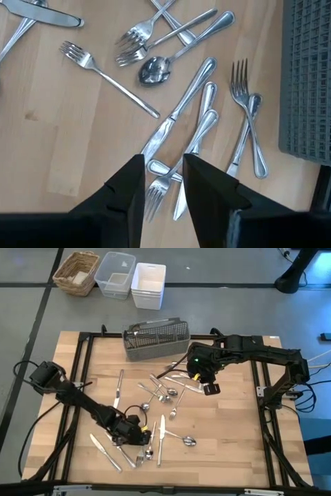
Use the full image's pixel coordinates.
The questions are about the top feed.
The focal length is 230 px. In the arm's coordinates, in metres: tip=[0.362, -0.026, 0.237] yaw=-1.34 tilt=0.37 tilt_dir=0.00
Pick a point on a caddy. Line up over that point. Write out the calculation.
Caddy: at (329, 79)
Where the gripper would land: (134, 140)
Gap right in the image ~ 0.232 m
Gap up in the image ~ 0.078 m
Image right, in the arm's axes = (cos(yaw), sin(yaw)) = (cos(-1.34), sin(-1.34)) = (0.229, -0.973)
Image up, in the arm's axes = (-sin(yaw), cos(yaw)) = (0.973, 0.229)
Move = gap right * image right + gap up * image up = 0.232 * (0.229, -0.973) + 0.078 * (0.973, 0.229) = (0.129, -0.208) m
Goal = tip + move = (0.362, -0.026) + (0.129, -0.208) = (0.491, -0.234) m
Distance to move = sqrt(0.129**2 + (-0.208)**2) = 0.245 m
Lined up before moving (within 0.02 m)? 0.245 >= 0.02, so no
